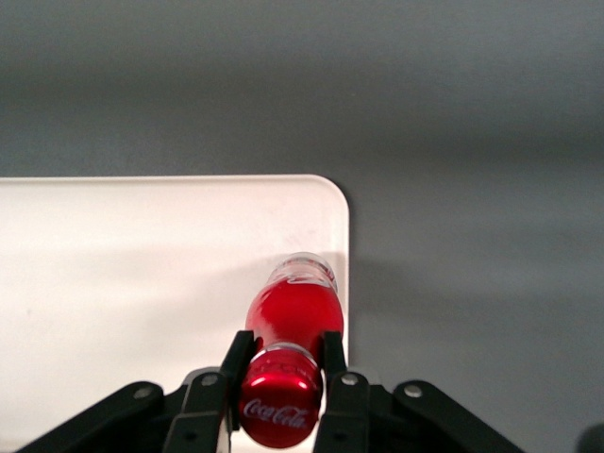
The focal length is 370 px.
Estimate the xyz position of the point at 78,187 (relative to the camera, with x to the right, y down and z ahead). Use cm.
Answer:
(-20.8, -3.6, 32.9)

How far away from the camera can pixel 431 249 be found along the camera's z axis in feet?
1.067

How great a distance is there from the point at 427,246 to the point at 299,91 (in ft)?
0.583

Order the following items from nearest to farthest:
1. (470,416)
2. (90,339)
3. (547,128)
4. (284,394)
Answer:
1. (470,416)
2. (284,394)
3. (547,128)
4. (90,339)

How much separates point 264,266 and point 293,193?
0.071 m

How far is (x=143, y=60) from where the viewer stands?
31.9 centimetres

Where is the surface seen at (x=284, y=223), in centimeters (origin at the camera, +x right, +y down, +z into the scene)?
(-1.9, -0.3, 32.6)

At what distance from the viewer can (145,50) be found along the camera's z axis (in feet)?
1.043

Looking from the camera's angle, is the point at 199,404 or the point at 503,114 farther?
the point at 503,114

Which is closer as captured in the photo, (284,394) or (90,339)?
(284,394)

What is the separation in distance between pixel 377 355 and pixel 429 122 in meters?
0.215

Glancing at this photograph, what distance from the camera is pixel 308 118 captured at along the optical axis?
1.045 feet

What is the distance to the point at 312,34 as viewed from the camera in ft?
1.025

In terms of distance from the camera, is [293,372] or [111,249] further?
[111,249]

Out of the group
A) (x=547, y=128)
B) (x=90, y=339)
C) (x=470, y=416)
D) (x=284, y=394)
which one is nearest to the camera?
(x=470, y=416)

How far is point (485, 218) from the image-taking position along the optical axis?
1.054 feet

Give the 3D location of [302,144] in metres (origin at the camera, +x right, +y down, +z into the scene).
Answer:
(-0.003, -0.072, 0.321)

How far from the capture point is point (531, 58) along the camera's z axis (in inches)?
12.14

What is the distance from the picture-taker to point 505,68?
0.310 meters

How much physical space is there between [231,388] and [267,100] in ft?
0.847

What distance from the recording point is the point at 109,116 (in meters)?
0.324

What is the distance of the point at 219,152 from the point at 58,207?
0.158 metres

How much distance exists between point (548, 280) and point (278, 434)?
1.007 ft
